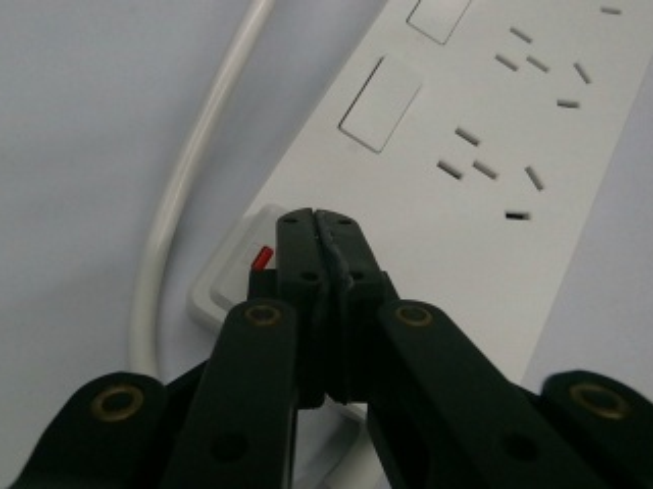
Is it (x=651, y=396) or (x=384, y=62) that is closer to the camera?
(x=384, y=62)

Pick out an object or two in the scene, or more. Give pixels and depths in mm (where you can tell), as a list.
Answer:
- cable (180, 180)
- power strip (474, 153): 133 mm
- red switch (262, 255): 107 mm

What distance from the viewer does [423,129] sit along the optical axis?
0.130 meters

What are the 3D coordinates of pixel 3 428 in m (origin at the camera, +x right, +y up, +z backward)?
(-0.085, -0.048, -0.107)

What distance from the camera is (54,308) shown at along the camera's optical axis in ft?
0.384

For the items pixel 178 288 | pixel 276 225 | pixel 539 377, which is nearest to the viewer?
pixel 276 225

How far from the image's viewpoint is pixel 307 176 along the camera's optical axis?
0.387 ft

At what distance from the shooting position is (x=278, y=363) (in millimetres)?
62

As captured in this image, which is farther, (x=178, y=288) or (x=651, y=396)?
(x=651, y=396)

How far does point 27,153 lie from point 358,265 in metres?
0.109

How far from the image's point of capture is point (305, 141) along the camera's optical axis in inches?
4.73

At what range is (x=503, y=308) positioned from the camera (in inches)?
4.85

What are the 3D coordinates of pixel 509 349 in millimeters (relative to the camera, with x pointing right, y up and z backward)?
(48, -28, -121)

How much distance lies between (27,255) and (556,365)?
167mm

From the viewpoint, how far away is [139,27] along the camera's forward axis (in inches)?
5.64

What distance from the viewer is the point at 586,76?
15.0cm

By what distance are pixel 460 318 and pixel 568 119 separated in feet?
0.244
